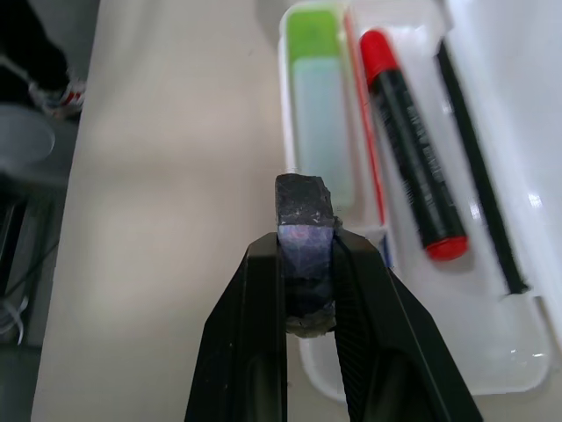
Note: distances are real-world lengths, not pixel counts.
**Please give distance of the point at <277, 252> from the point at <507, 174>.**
About 13.3 centimetres.

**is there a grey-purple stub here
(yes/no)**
Yes.

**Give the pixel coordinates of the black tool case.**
No black tool case visible.

